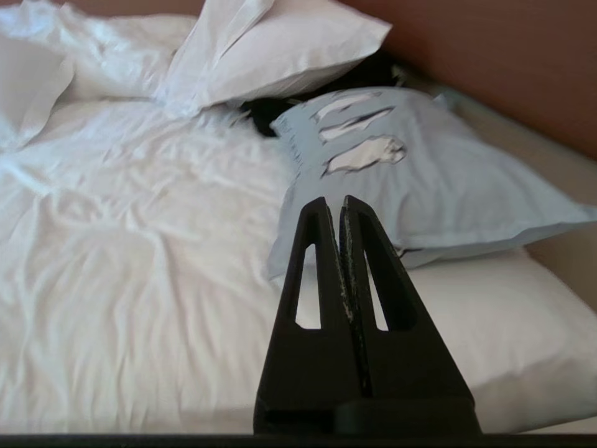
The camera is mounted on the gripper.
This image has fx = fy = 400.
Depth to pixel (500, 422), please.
The camera is 45.5 cm from pixel (500, 422).
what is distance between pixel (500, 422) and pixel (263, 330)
Looks like 29.6 cm.
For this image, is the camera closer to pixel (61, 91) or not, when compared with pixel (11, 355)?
No.
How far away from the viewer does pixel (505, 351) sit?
About 45.2 cm.
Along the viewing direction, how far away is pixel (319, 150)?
The camera is 59.6 cm from pixel (319, 150).
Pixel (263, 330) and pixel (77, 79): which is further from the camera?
Pixel (77, 79) is further away.
